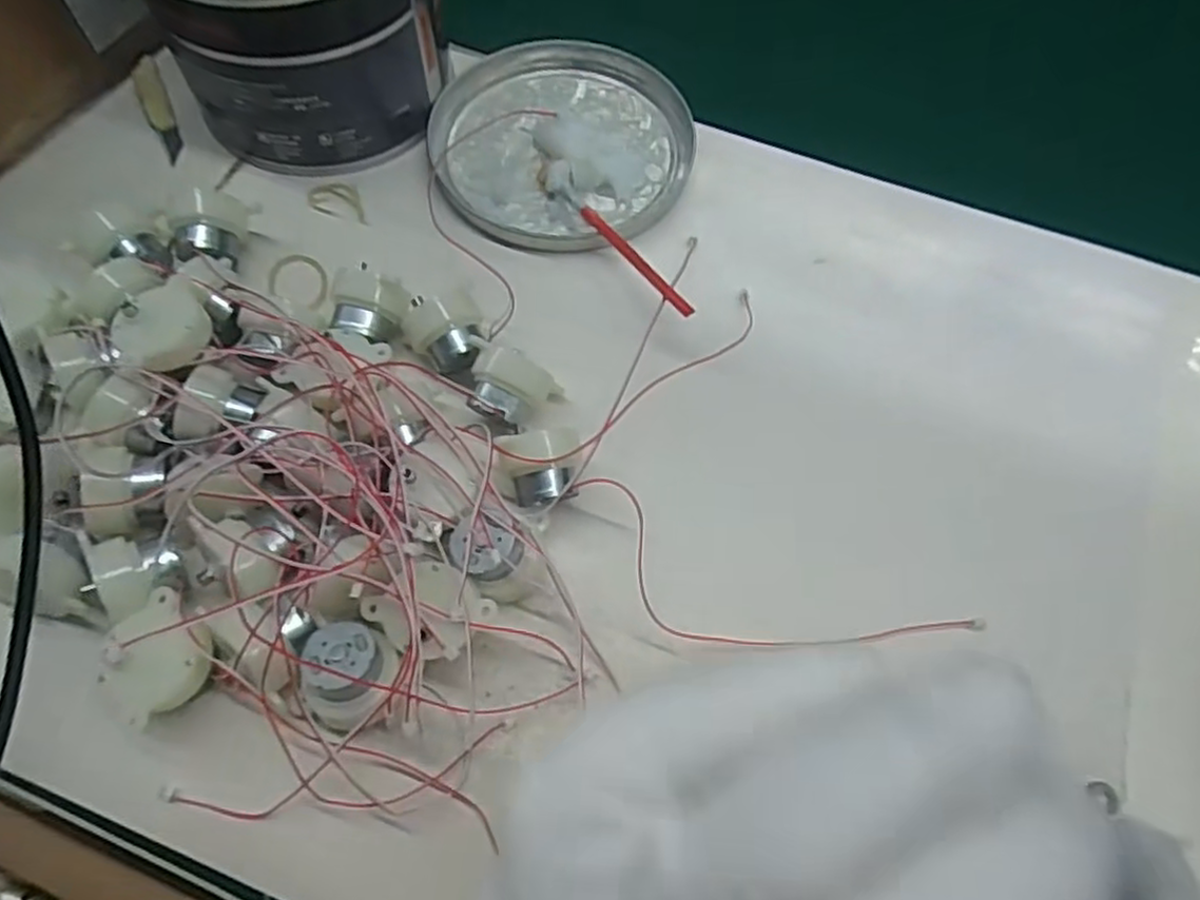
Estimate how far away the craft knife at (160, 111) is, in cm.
38.2
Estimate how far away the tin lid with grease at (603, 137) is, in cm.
38.0
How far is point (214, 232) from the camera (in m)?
0.320
